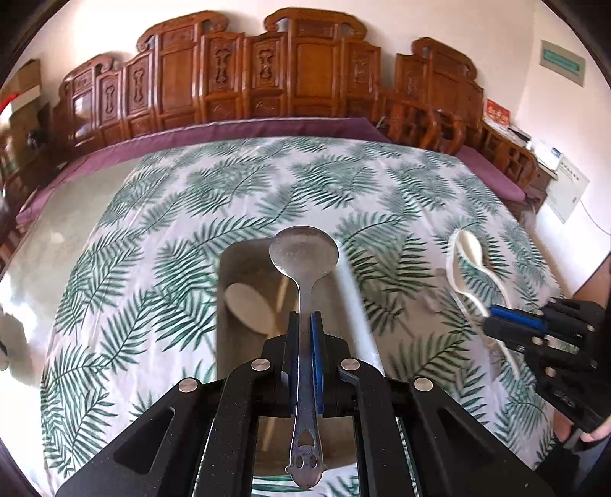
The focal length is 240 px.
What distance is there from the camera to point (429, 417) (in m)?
0.050

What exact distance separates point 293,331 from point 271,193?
0.311m

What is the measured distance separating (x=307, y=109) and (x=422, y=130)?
1.938 feet

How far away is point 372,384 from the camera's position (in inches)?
2.71

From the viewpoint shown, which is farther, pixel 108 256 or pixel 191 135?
pixel 191 135

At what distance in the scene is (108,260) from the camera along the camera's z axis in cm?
26.0

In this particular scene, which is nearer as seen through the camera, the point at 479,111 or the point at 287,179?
the point at 287,179

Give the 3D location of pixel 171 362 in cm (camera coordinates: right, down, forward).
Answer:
(-13.3, 10.1, 19.1)

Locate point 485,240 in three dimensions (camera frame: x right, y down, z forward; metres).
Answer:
(0.342, -0.038, 0.348)

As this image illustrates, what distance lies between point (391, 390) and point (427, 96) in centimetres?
149.7

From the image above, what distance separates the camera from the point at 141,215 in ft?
1.069

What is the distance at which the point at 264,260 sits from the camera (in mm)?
249

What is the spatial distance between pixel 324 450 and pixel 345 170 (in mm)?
455

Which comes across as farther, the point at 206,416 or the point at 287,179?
the point at 287,179

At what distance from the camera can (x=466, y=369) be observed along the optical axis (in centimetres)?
19.9

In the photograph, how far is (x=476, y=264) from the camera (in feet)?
0.966

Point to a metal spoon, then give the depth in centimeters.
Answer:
(304,252), 14.7 centimeters

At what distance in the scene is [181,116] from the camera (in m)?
0.913
